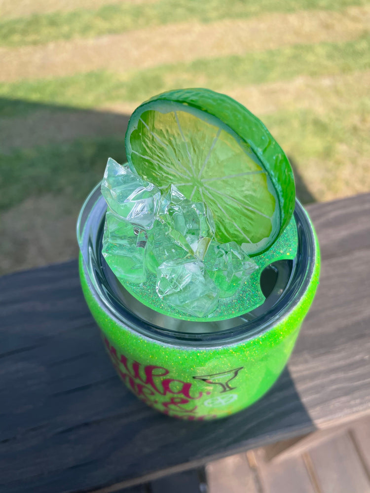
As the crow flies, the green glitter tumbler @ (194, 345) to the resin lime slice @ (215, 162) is 0.06 m.
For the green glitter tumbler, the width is 0.09 m.
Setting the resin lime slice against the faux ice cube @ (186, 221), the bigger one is the resin lime slice.
